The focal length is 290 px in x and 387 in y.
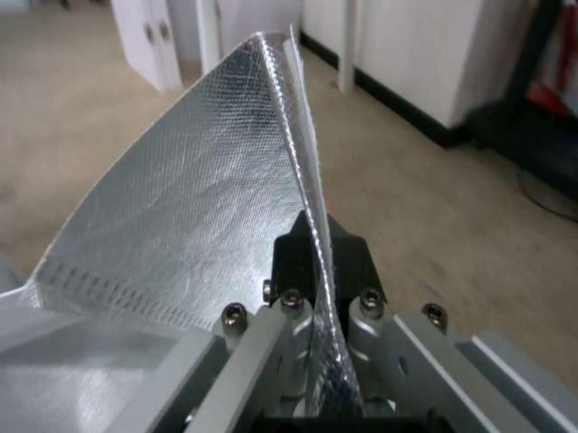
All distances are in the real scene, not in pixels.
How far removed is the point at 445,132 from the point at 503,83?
18.5 centimetres

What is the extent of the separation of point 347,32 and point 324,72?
0.246 metres

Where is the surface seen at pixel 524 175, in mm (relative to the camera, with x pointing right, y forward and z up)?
(666, 828, 91)

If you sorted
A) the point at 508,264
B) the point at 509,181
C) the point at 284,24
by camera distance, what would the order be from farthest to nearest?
the point at 284,24, the point at 509,181, the point at 508,264

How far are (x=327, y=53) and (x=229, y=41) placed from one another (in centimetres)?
44.1

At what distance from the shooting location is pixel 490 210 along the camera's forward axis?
2.483ft

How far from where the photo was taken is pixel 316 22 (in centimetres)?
137.9

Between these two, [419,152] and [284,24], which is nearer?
[419,152]

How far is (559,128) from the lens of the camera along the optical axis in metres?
0.840

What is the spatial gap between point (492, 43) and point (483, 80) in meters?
0.077

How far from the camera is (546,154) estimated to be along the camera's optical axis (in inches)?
30.42

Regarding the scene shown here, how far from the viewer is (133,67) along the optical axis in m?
1.243

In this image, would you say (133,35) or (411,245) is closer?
(411,245)

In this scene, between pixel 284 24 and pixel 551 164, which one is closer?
pixel 551 164

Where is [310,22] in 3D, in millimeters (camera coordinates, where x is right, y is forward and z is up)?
(93, 1417, 714)

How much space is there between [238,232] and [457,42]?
0.892m

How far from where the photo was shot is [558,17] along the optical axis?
2.231 feet

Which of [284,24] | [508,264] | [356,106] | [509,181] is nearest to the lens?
[508,264]

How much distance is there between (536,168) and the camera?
2.524 feet

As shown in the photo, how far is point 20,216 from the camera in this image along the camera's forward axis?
2.317 feet

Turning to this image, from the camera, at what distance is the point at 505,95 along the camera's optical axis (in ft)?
2.698

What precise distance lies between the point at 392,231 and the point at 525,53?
476mm

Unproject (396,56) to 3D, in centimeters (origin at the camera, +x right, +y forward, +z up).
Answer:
(36.7, 101.6, 42.4)
